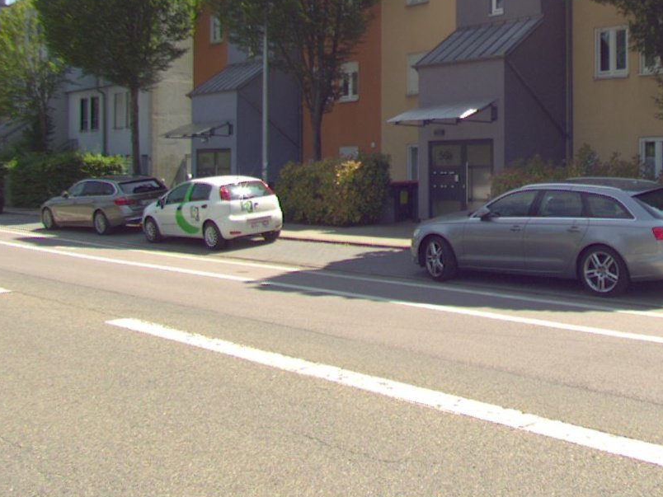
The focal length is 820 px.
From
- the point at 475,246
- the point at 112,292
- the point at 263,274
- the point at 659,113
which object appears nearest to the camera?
the point at 112,292

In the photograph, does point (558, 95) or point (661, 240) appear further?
point (558, 95)

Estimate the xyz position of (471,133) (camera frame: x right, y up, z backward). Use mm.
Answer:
(3361, 2668, -19357)

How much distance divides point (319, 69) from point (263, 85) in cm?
504

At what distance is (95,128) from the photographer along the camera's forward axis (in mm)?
39625

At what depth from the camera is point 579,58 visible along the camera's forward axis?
19.7 metres

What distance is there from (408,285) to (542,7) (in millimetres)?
10058

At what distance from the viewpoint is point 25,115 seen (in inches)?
1685

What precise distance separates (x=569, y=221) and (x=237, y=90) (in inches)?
708

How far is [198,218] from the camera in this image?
1856 centimetres

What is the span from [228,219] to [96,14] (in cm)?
1407

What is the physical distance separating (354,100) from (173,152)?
37.8 ft

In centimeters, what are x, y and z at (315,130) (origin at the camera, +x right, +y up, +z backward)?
(-42, 331, -2390)

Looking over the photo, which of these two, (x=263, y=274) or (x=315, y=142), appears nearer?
(x=263, y=274)

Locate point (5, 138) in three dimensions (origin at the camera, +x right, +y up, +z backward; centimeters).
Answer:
(-1470, 505, -4005)

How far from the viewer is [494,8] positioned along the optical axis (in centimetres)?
2053

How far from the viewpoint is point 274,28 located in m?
23.1

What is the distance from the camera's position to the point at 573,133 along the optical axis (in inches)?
786

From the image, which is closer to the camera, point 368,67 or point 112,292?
point 112,292

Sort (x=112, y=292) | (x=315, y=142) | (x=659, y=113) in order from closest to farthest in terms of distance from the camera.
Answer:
1. (x=112, y=292)
2. (x=659, y=113)
3. (x=315, y=142)

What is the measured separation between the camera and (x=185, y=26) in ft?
97.1

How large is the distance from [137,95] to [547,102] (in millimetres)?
17410

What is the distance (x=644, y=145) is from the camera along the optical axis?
18.6 meters
